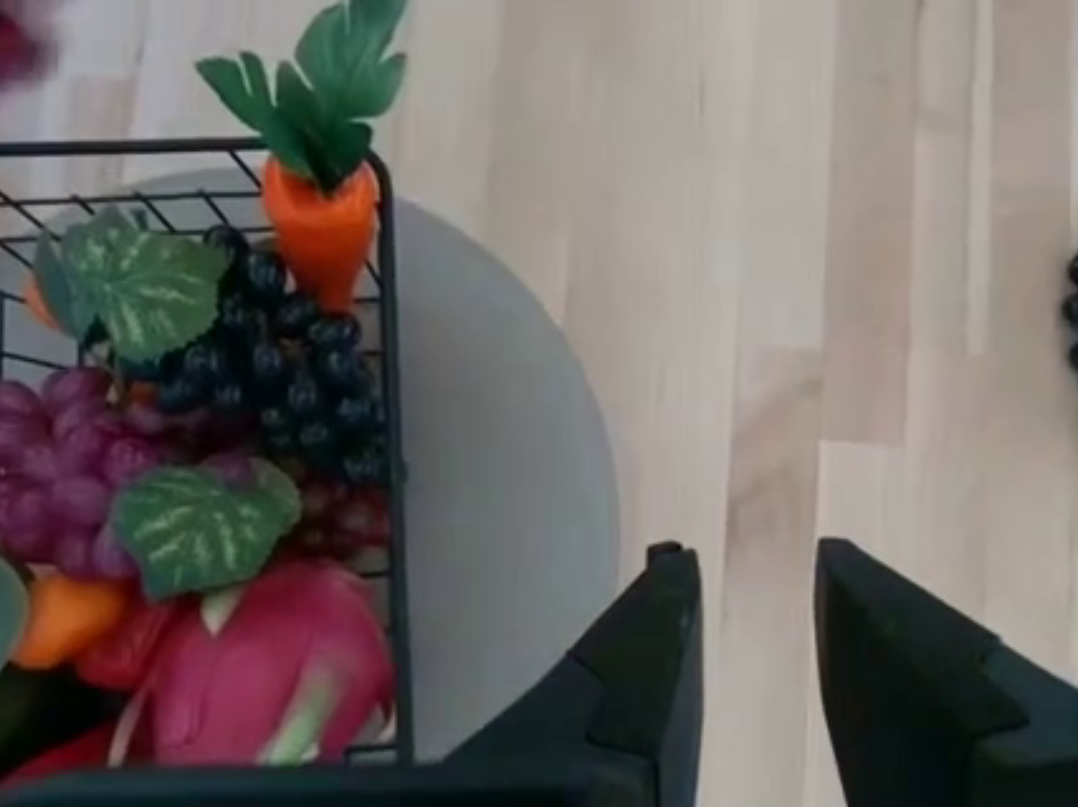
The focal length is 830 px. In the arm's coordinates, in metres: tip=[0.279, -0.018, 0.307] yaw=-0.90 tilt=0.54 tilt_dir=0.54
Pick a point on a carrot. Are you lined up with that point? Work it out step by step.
Carrot: at (322, 216)
Spot straight below the gripper: (637, 600)
Error right in the picture ≈ -0.121 m
Error up in the picture ≈ 0.137 m
Picture right, in the arm's axes = (cos(yaw), sin(yaw)) = (cos(-0.90), sin(-0.90)) = (0.622, -0.783)
Picture up, in the arm's axes = (-sin(yaw), cos(yaw)) = (0.783, 0.622)
Move = error right × picture right + error up × picture up = -0.121 × (0.622, -0.783) + 0.137 × (0.783, 0.622) = (0.032, 0.180) m
Target = tip + move = (0.279, -0.018) + (0.032, 0.180) = (0.311, 0.162) m
Distance to move = √(0.032² + 0.180²) = 0.183 m
Lined up (within 0.02 m)? 0.183 ≥ 0.02, so no
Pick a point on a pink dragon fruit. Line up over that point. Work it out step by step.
Pink dragon fruit: at (261, 664)
Spot straight below the gripper: (637, 600)
Error right in the picture ≈ -0.147 m
Error up in the picture ≈ -0.025 m
Picture right, in the arm's axes = (cos(yaw), sin(yaw)) = (cos(-0.90), sin(-0.90)) = (0.622, -0.783)
Picture up, in the arm's axes = (-sin(yaw), cos(yaw)) = (0.783, 0.622)
Move = error right × picture right + error up × picture up = -0.147 × (0.622, -0.783) + (-0.025) × (0.783, 0.622) = (-0.111, 0.100) m
Target = tip + move = (0.279, -0.018) + (-0.111, 0.100) = (0.168, 0.082) m
Distance to move = √((-0.111)² + 0.100²) = 0.149 m
Lined up before the move (within 0.02 m)? 0.149 ≥ 0.02, so no
